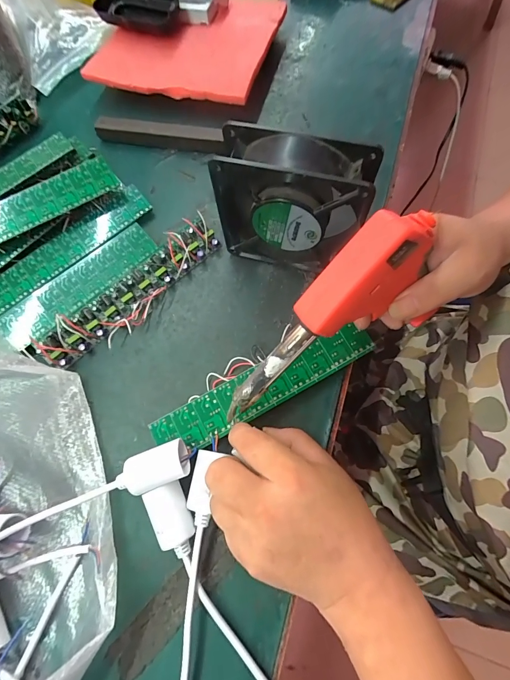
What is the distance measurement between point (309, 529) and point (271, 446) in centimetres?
5.3

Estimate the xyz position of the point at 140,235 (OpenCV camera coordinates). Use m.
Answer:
(-0.119, -0.109, 0.339)

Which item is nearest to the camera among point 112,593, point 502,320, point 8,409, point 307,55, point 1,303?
point 112,593

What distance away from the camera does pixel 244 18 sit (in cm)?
40.6

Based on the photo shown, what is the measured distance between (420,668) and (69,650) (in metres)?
0.24

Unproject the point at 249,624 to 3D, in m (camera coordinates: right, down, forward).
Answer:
(-0.004, 0.210, 0.247)

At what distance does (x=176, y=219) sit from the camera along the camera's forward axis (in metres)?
0.36

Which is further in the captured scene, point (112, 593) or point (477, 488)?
point (477, 488)

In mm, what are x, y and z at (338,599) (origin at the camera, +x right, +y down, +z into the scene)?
(51, 157, 203)

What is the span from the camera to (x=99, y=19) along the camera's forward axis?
0.42 m

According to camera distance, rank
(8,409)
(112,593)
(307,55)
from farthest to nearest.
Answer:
(307,55) → (8,409) → (112,593)

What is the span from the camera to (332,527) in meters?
0.20

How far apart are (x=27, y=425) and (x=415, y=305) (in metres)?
0.33

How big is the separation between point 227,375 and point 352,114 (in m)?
0.34

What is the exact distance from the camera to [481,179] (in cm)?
123.8

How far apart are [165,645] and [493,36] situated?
2.11 meters

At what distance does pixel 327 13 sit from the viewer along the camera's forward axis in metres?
0.44

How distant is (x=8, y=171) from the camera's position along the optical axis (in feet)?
1.11

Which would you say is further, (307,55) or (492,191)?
(492,191)

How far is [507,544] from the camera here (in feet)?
0.79

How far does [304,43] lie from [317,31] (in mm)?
38

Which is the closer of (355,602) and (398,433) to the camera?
(355,602)

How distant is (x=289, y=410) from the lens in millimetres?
297
